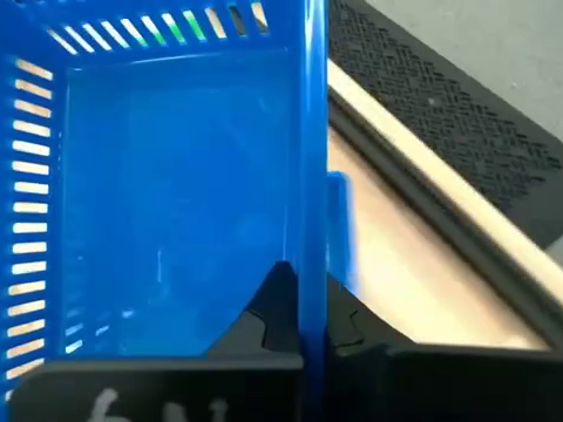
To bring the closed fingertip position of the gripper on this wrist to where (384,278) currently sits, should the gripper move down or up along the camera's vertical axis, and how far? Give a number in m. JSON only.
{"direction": "down", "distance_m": 0.033}

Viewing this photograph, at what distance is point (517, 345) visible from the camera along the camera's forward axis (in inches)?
11.04

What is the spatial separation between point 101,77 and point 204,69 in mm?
48

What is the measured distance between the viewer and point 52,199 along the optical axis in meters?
0.157

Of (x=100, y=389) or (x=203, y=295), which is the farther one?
(x=203, y=295)

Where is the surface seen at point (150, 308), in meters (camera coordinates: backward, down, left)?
(-0.153, 0.040, 0.054)

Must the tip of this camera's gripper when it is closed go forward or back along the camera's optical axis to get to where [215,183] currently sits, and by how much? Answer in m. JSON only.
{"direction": "forward", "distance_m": 0.044}

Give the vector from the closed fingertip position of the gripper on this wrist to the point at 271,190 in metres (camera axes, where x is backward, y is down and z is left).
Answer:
(-0.041, -0.027, 0.005)

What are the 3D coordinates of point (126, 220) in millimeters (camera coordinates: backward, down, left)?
(-157, 4, 66)

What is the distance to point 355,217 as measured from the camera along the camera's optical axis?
32.4 centimetres

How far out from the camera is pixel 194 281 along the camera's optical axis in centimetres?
15.2

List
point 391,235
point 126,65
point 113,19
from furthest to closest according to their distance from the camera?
point 391,235 → point 126,65 → point 113,19

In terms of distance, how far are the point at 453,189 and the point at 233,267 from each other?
221 mm

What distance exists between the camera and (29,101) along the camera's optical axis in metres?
0.148

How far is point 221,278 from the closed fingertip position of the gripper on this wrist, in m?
0.049

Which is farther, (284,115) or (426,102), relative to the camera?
(426,102)

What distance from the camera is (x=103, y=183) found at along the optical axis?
0.521ft

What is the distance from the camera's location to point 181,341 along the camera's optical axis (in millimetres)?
150

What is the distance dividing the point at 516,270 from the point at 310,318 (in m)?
0.265

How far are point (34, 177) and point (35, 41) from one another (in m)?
0.056

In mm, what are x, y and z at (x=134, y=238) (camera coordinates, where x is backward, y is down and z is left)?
(-156, 12, 62)

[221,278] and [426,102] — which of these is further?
[426,102]

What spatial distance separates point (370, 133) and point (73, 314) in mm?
269

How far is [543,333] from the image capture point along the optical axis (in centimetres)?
27.1

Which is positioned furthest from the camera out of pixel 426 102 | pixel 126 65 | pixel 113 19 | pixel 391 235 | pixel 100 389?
pixel 426 102

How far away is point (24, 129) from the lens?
0.146 m

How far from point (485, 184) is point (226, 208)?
51.7cm
